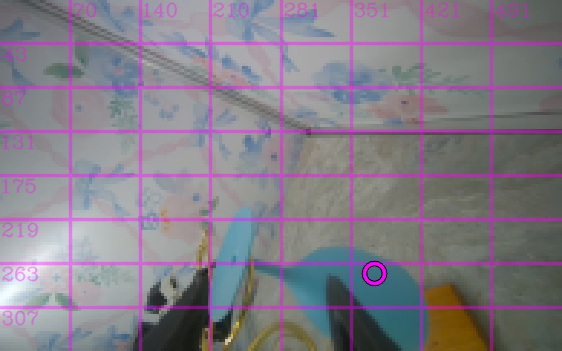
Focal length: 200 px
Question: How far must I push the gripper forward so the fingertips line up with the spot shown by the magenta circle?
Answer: ~5.0 centimeters

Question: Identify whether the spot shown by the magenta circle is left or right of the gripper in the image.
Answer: right

